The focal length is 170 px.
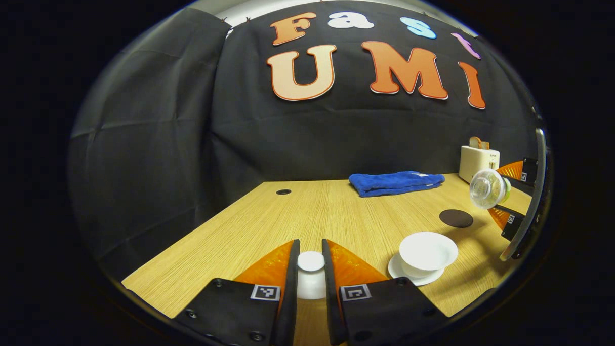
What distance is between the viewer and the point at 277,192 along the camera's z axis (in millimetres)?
606

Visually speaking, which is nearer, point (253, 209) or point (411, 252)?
point (411, 252)

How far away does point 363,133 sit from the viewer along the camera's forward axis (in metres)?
0.60

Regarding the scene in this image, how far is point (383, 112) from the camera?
552 millimetres

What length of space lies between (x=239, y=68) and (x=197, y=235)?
2.604 feet

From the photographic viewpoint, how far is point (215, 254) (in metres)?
0.24

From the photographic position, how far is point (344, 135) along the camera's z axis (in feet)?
2.02

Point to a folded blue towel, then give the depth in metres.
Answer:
[396, 183], 0.494 metres

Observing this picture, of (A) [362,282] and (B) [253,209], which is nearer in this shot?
(A) [362,282]

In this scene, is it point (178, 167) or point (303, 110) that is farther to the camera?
point (303, 110)

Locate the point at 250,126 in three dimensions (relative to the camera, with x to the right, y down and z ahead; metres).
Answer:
(-0.250, -0.233, 0.657)

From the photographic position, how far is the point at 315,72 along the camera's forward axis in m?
0.55

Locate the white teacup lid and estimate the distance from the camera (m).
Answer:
(310, 262), 0.107 m

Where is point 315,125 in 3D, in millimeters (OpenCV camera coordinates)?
(32, -215, 618)

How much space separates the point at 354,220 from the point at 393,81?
0.61m

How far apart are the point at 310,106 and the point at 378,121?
281 mm

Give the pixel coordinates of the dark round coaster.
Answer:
[455, 218]

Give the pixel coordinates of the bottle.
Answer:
(487, 189)

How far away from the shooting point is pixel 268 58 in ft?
1.80

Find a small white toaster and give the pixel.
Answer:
[479,160]

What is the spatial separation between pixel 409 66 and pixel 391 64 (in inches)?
3.38

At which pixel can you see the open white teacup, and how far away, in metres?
(427, 251), 0.143 metres

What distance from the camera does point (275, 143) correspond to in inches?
26.37
